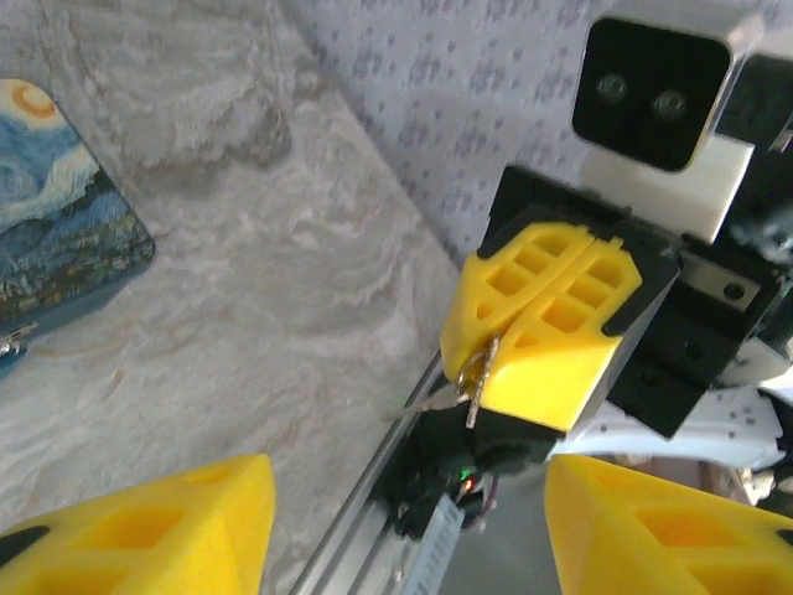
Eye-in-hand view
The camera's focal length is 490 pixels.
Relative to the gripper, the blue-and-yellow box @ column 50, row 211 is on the left.
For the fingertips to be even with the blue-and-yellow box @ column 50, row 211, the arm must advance 18 centimetres.
